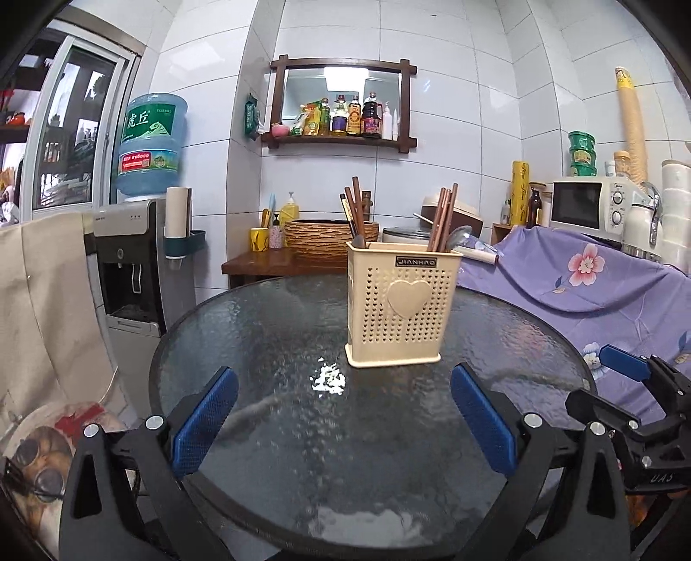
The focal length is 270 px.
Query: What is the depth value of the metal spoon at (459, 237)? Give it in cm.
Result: 34.0 cm.
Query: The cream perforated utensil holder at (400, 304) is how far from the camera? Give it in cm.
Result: 31.8 cm.
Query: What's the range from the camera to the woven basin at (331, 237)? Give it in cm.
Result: 91.6 cm.
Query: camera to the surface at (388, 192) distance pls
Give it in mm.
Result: 1276 mm.
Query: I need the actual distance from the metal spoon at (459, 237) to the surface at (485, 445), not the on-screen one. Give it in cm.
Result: 31.7 cm.
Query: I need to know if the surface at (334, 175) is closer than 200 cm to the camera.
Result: Yes.
